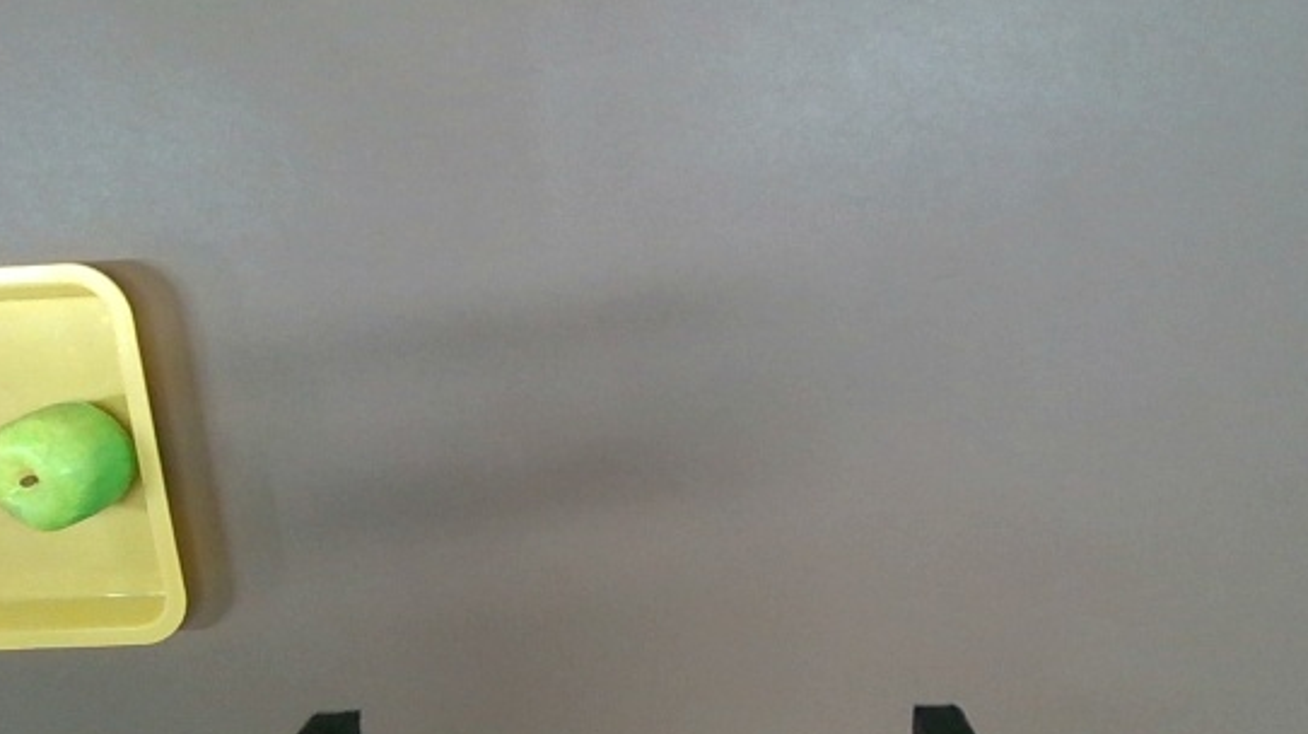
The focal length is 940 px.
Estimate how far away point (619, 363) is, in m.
0.613
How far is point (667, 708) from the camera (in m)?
0.669
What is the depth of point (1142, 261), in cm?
58.3
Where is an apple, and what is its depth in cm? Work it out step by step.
Pixel: (59, 464)
Edge pixels: (32, 411), (86, 519)
Size in pixels = √((86 - 32)² + (519 - 411)²) = 121 px
True size ≈ 7.5 cm
Distance = focal length × true size / size in pixels = 940 × 7.5 / 121 = 58.3 cm
